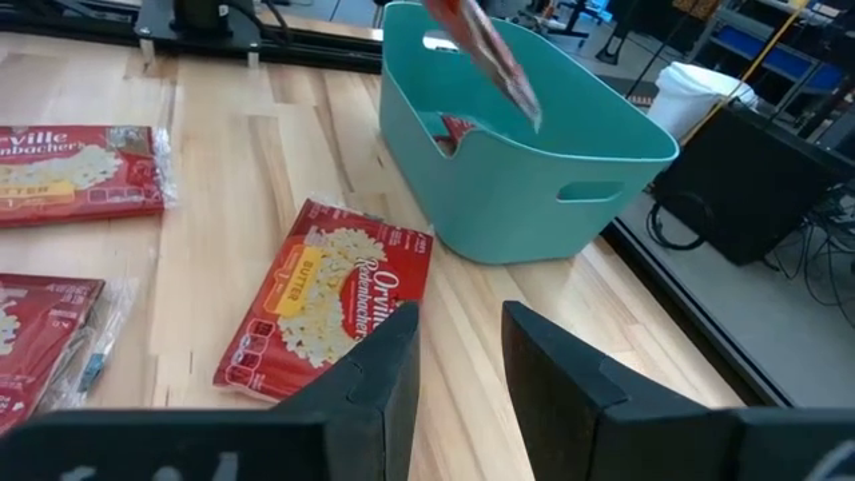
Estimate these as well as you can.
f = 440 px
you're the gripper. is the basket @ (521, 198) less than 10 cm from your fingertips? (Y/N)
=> N
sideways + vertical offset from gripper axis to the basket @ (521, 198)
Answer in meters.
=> To line the gripper up with the basket @ (521, 198) in its own frame, it should move 0.06 m to the right and 0.02 m down.
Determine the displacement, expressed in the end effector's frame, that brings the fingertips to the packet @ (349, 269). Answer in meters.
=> The gripper should go 0.06 m to the left, 0.07 m down and 0.18 m forward.
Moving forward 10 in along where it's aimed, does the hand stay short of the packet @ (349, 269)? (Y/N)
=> N
